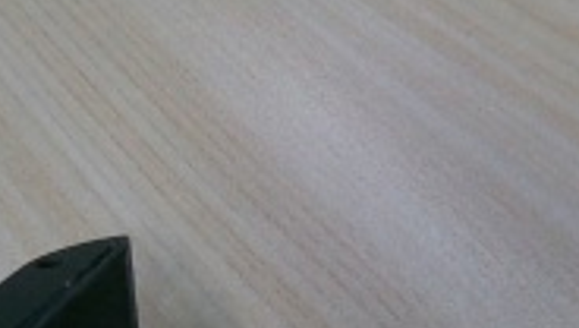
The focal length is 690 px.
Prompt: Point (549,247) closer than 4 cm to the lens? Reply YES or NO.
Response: NO.

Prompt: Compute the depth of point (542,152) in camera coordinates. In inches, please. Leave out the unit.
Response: 4.4

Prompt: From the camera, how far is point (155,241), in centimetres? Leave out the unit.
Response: 11.3

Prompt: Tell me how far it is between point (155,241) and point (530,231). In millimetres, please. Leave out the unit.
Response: 60

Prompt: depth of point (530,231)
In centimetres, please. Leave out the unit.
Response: 10.4

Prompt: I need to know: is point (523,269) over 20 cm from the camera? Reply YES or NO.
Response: NO.

